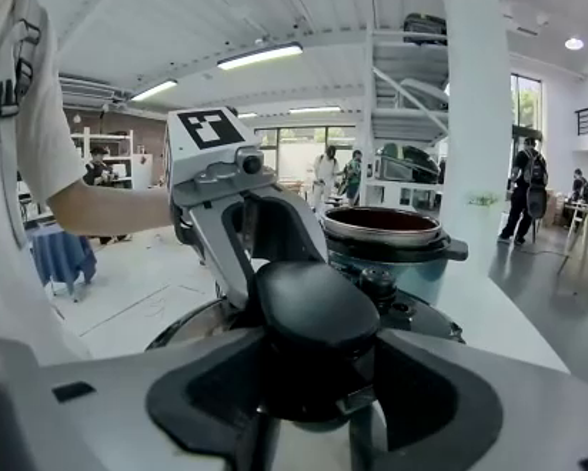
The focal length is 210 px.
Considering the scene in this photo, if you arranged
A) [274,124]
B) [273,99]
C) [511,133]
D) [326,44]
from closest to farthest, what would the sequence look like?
[511,133] < [326,44] < [273,99] < [274,124]

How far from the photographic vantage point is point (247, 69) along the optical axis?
10.700 feet

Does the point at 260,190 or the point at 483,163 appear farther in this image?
the point at 483,163

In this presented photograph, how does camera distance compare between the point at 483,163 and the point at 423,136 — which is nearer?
the point at 483,163

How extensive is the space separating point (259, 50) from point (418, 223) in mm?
2952

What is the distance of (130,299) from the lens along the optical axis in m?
1.785

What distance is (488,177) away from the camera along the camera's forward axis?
69.7 centimetres

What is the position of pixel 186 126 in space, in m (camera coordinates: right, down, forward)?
(-0.099, -0.096, 0.174)

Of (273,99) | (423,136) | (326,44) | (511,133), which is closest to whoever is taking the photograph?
(511,133)

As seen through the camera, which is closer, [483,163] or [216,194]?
[216,194]

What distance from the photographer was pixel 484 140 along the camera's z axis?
0.666 m

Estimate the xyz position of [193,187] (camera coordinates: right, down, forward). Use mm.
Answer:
(-88, -41, 180)

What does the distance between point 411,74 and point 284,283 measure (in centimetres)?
184.4

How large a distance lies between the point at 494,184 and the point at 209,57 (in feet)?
13.411

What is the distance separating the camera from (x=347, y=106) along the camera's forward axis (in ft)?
14.419

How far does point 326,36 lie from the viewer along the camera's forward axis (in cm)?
209.4

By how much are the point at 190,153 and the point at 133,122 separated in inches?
240.19

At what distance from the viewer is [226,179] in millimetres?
190

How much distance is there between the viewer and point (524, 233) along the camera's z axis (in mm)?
2097

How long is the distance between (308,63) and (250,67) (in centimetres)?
105.6

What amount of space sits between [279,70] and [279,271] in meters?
4.368

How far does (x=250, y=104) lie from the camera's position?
4.716 m

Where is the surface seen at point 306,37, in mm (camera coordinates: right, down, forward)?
(77, -2572, 2197)
